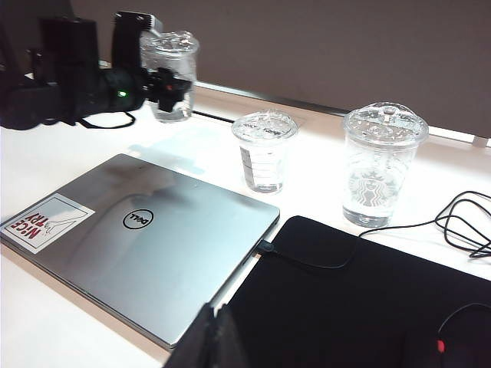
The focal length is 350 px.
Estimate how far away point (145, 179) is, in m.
0.551
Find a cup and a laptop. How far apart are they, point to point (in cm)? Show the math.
Cup: at (384, 132), depth ~ 39.6 cm
Laptop: at (146, 238), depth ~ 44.5 cm
Difference across the image ~ 31.2 cm
Depth difference = 44.5 - 39.6 = 4.9 cm
Distance = sqrt(difference across the image**2 + depth difference**2) = sqrt(31.2**2 + 4.9**2) = 31.6 cm
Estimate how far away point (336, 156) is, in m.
0.628
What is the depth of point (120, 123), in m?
0.767
